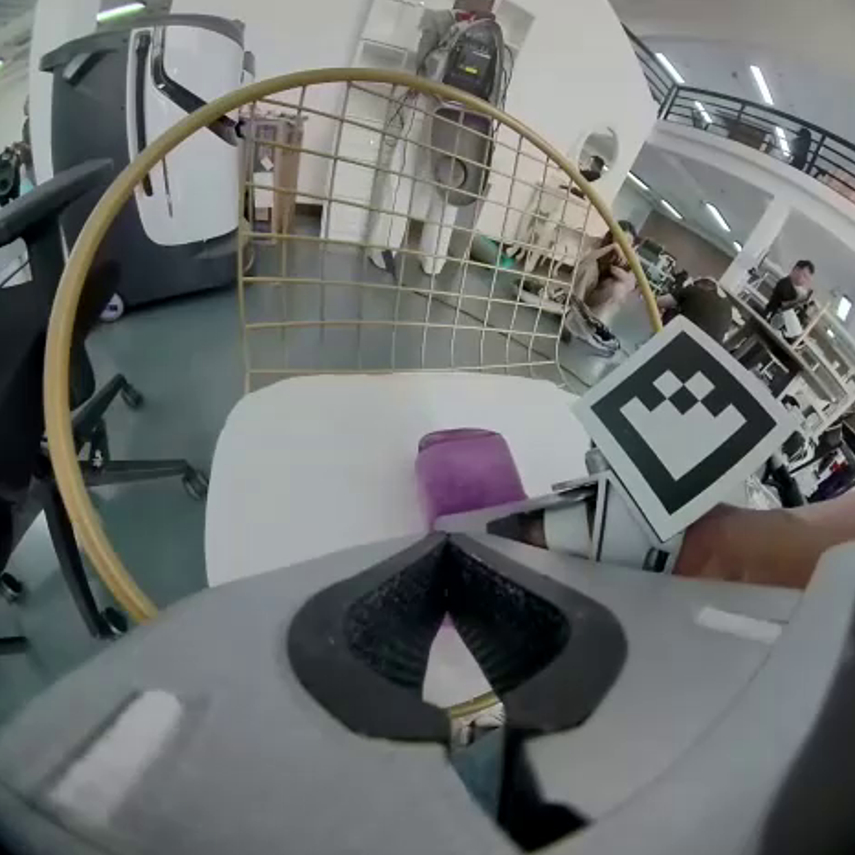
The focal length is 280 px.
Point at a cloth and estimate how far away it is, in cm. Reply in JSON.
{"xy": [470, 474], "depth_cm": 18.5}
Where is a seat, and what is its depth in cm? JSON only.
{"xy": [309, 470], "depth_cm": 18.4}
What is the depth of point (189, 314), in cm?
79.2
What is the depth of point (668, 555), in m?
0.072
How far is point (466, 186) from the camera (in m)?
1.022
